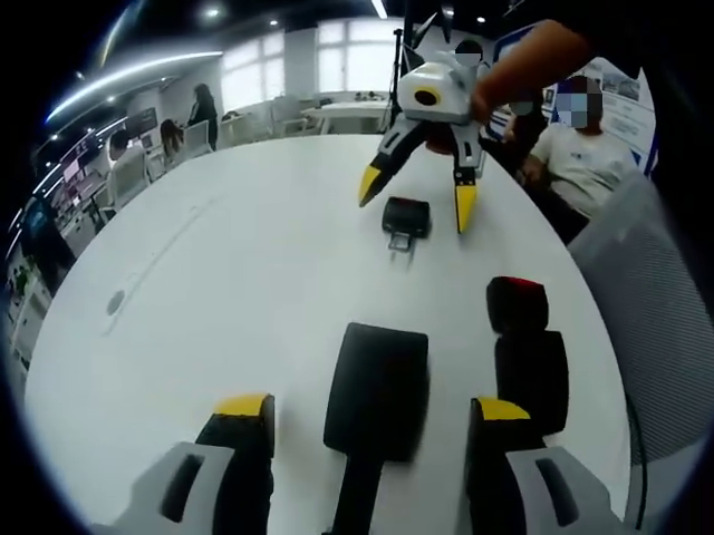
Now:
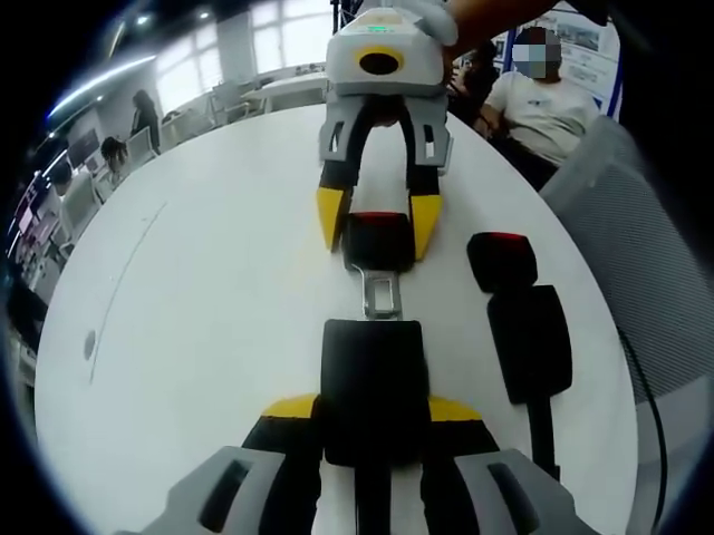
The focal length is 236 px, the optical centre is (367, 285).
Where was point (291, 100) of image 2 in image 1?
[348, 125]
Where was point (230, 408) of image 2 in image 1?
[238, 384]
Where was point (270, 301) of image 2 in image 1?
[299, 301]
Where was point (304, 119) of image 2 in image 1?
[358, 146]
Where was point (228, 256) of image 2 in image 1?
[268, 256]
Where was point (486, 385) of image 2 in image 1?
hidden
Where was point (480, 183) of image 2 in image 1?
[510, 230]
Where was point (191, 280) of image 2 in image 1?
[229, 268]
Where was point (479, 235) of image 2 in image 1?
[498, 279]
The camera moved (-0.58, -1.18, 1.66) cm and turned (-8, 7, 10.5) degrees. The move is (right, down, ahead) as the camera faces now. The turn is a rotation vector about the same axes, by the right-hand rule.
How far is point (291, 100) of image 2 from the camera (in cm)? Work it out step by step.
In image 1: (348, 125)
Lens distortion: too large to triangulate
Depth by eye ~ 168.3 cm
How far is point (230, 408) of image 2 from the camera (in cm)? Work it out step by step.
In image 1: (238, 384)
Lens distortion: too large to triangulate
Depth by eye ~ 11.4 cm
